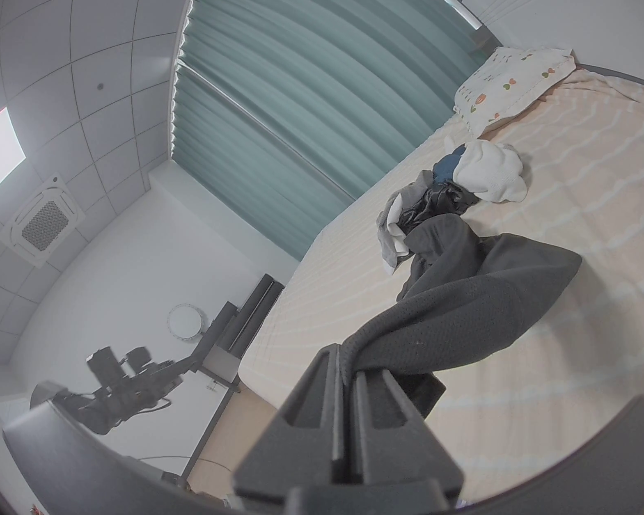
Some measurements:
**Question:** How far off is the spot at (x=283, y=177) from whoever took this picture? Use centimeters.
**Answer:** 225.0 cm

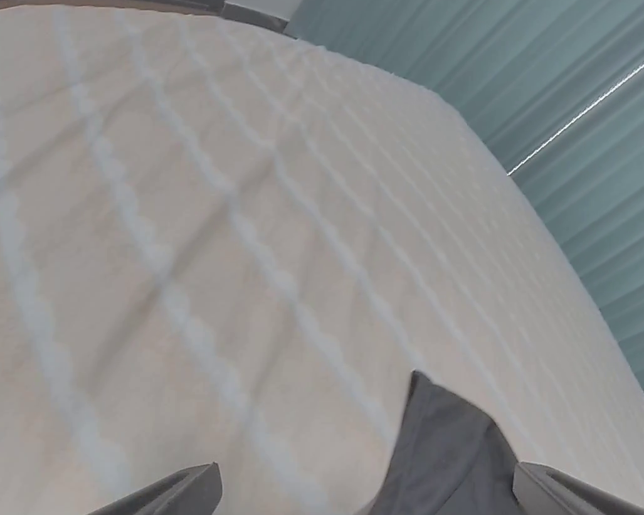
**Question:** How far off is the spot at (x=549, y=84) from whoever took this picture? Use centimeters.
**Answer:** 115.0 cm

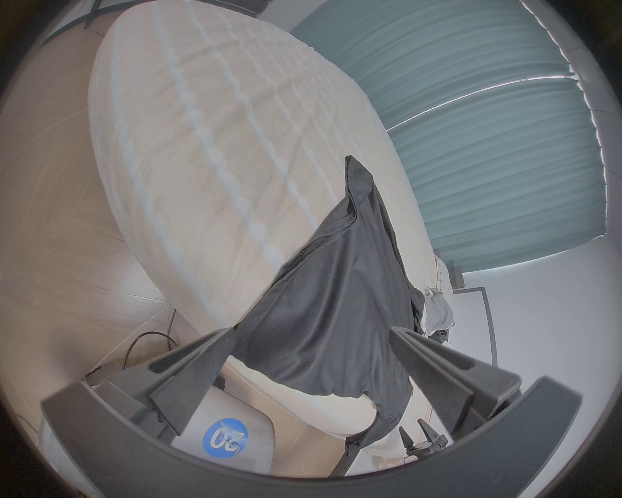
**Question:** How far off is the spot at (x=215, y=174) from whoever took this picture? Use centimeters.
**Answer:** 13.5 cm

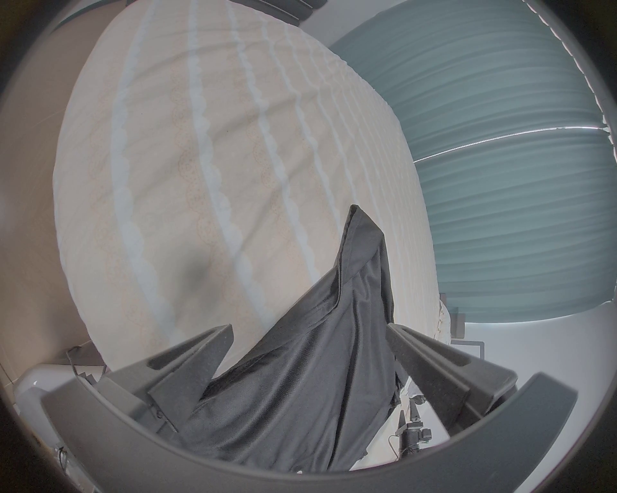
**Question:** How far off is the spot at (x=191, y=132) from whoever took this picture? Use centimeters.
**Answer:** 11.3 cm

